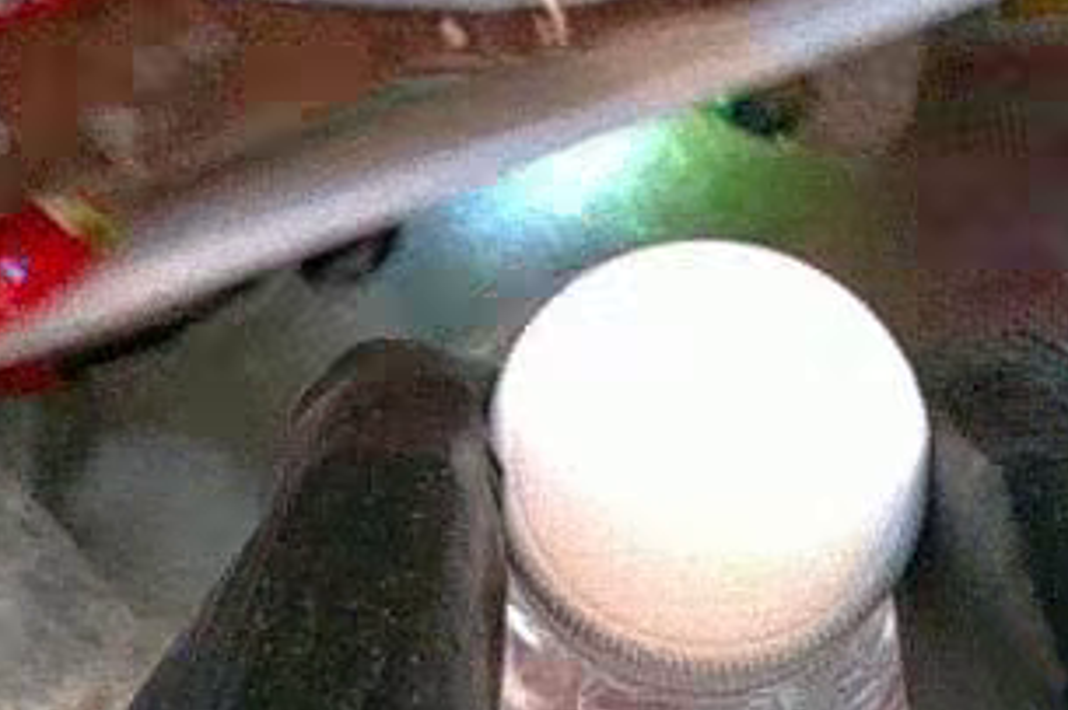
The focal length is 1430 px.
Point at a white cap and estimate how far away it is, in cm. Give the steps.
Position in the image: (709, 414)
Edge pixels: (710, 243), (710, 676)
Apparent size = 676 − 243 = 433 px
Physical size ≈ 2.7 cm
Distance = focal length × physical size ÷ apparent size = 1430 × 2.7 ÷ 433 = 8.9 cm
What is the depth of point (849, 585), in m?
0.09
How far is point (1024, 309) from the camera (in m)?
0.47
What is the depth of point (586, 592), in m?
0.09
